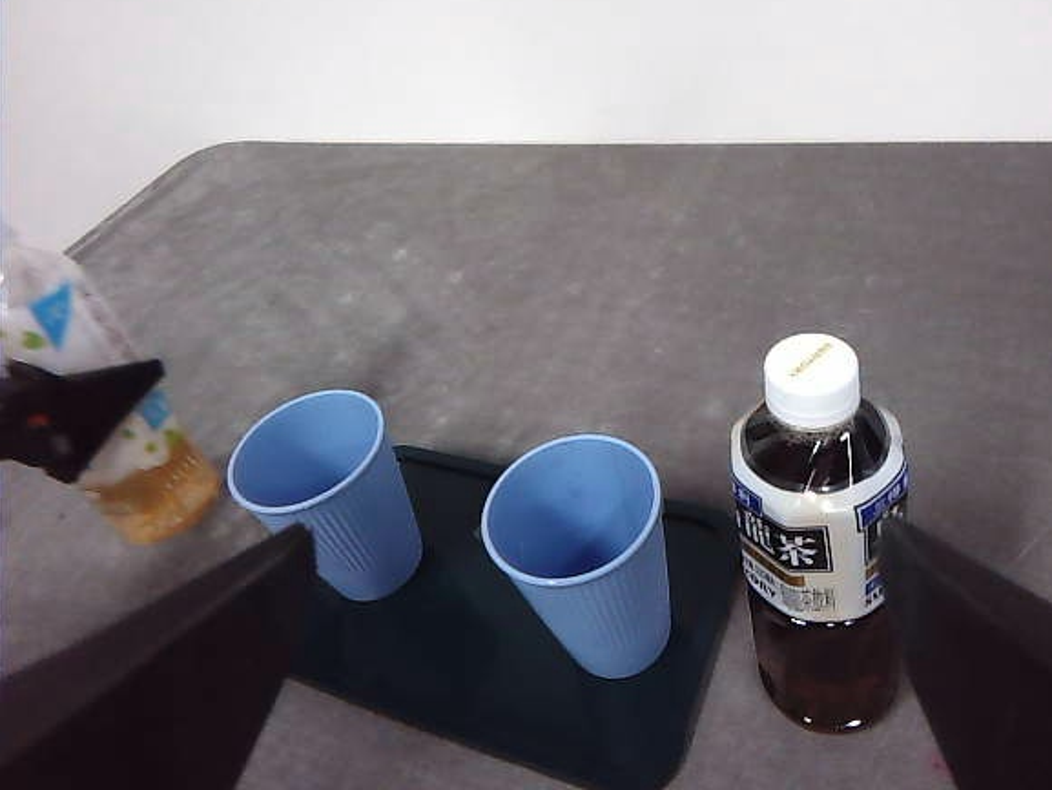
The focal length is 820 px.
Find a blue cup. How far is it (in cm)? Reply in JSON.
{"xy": [316, 466], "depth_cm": 47.1}
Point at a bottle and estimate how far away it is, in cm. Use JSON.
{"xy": [819, 460], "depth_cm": 27.6}
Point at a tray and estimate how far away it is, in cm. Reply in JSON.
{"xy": [454, 657], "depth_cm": 44.0}
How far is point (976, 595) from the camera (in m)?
0.096
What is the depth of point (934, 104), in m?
0.693
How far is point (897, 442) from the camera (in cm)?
28.5
